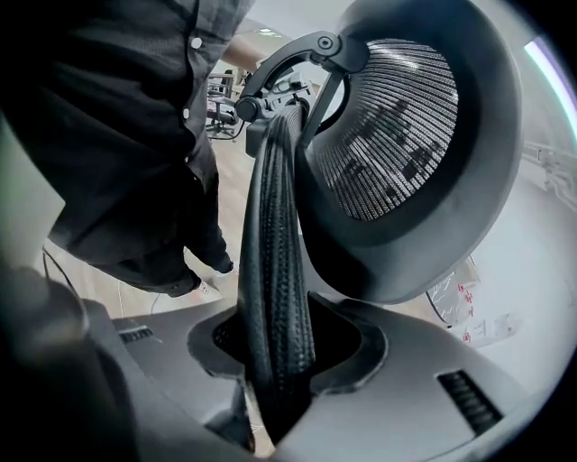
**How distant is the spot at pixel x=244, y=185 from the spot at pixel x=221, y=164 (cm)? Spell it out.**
Fifty-two centimetres.

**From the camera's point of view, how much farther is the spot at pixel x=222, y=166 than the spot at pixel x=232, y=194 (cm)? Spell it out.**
Twenty-one centimetres.

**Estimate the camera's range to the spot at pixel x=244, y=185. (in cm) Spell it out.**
One hundred fifty centimetres.

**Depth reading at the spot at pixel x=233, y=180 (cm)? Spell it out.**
One hundred forty-nine centimetres.

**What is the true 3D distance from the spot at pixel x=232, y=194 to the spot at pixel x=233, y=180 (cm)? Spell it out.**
Twenty-three centimetres.

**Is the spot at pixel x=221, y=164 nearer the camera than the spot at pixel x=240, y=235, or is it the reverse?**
The spot at pixel x=240, y=235.

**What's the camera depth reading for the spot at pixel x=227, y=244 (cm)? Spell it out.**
One hundred eight centimetres.

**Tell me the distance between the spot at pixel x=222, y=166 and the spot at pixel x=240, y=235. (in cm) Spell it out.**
One hundred seven centimetres.

